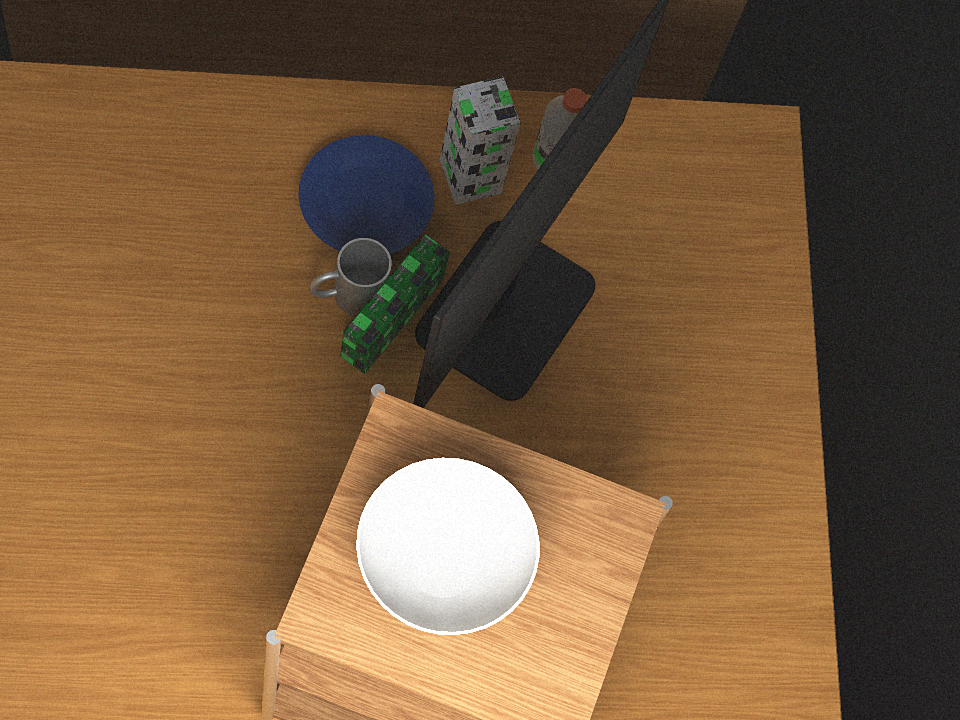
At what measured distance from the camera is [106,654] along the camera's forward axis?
7.864 ft

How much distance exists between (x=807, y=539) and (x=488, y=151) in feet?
2.13

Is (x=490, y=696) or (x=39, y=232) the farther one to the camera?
(x=39, y=232)

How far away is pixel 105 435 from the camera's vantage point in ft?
8.20

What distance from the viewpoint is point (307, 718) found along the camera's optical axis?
2.38 m

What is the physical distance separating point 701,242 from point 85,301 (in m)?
0.83

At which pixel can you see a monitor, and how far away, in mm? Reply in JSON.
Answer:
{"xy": [546, 276], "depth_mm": 2643}

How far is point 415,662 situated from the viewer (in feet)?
6.70

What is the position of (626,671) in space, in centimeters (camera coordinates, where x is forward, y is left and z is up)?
(246.3, -18.3, -38.8)

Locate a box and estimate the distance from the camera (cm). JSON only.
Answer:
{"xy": [479, 139], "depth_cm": 251.5}

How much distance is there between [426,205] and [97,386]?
0.50m

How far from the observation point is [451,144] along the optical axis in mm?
2611

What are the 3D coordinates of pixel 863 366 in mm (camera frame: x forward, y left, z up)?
(3350, -650, -11)

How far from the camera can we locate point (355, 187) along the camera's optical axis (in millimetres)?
2667

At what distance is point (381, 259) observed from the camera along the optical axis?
2.57m

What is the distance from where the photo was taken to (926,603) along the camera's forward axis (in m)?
3.20

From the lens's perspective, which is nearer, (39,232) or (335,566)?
(335,566)

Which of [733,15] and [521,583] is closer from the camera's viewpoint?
[521,583]

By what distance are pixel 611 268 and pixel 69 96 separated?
2.523 feet
